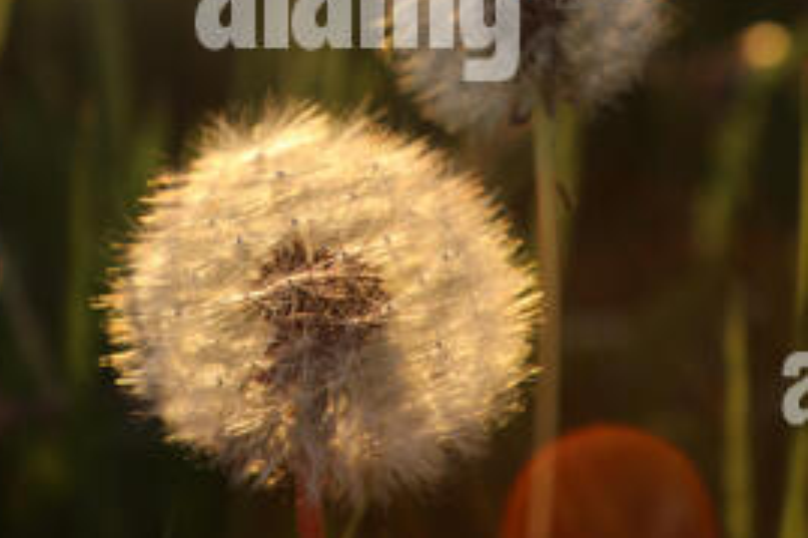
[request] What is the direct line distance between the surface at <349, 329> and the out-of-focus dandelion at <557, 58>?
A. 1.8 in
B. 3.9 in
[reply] A.
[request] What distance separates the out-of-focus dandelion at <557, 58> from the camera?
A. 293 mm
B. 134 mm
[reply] A.
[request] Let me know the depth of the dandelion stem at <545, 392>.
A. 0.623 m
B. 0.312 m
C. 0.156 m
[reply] B.
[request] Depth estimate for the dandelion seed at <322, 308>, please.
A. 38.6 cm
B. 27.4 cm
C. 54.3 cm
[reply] B.
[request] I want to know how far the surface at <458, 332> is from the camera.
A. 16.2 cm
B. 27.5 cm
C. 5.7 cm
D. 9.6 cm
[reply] B.
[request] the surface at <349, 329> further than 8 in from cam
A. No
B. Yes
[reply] B.
